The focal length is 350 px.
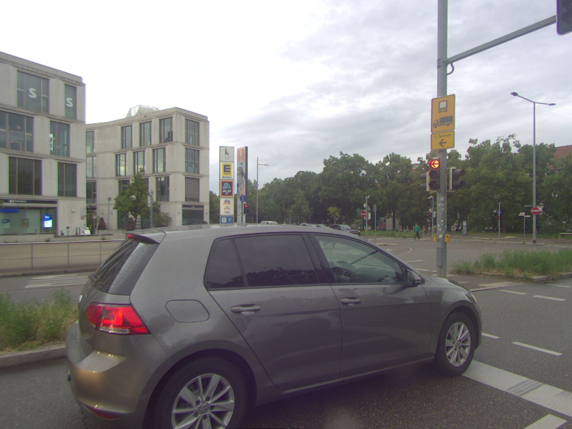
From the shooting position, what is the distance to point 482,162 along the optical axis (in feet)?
175

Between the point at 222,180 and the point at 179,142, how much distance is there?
43.5 feet

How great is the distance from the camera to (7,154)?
3154cm

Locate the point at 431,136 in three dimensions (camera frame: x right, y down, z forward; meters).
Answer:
(3.97, -2.04, 9.84)

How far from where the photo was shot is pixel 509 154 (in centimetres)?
4890

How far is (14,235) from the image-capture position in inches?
878

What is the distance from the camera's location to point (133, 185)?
20678mm

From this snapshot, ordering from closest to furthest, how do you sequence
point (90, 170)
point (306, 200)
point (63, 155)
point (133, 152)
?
point (63, 155) → point (133, 152) → point (90, 170) → point (306, 200)

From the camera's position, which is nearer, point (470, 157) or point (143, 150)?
point (143, 150)

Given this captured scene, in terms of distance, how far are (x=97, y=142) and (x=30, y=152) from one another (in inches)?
912

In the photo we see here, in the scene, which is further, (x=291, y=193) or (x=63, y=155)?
(x=291, y=193)

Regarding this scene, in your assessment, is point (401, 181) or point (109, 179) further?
point (401, 181)

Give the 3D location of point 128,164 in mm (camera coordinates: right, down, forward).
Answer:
(-23763, -7183, 51920)

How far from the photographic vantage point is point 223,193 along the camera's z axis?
39054 mm

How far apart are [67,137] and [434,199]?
162ft

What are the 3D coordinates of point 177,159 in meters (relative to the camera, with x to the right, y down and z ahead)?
(-14.96, -7.15, 47.66)

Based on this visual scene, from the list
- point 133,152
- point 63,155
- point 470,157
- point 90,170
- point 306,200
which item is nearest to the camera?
point 63,155

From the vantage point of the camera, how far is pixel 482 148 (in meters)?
60.4

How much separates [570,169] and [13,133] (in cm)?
6600

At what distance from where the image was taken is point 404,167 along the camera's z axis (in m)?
63.0

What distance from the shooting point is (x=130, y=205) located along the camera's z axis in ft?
68.8

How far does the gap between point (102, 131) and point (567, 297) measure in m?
60.3

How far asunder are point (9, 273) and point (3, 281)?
143cm
